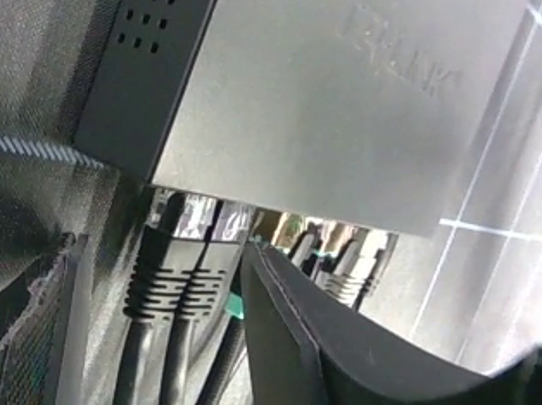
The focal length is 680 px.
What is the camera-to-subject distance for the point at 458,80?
22.4cm

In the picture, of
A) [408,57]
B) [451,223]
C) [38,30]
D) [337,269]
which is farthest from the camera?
[451,223]

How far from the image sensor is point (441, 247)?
351 millimetres

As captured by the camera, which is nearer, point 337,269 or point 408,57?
point 408,57

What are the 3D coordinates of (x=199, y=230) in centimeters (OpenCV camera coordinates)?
(-1.7, 0.6, 15.8)

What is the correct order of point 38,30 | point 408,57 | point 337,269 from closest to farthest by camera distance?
point 38,30 → point 408,57 → point 337,269

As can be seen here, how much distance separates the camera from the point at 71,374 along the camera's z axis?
0.117m

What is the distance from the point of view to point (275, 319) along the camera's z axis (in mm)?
102

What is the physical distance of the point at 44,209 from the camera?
141mm

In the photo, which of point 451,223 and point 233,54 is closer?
point 233,54

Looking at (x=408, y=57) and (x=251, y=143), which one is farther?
(x=408, y=57)

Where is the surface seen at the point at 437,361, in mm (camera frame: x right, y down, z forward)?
(19, 18, 83)

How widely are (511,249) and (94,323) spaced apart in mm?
354

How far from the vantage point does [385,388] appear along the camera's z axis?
0.217 ft

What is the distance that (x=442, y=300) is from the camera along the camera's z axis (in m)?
0.384

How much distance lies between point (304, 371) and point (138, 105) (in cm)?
6.9

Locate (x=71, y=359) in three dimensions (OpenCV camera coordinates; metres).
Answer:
(-0.035, 0.027, 0.117)

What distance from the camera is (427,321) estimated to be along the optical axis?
0.377m

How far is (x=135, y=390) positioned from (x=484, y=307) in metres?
0.344

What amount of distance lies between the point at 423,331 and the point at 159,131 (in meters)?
0.282

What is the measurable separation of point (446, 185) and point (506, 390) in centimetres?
21.4

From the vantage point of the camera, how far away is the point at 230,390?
23.3 cm

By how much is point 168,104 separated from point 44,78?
26 millimetres
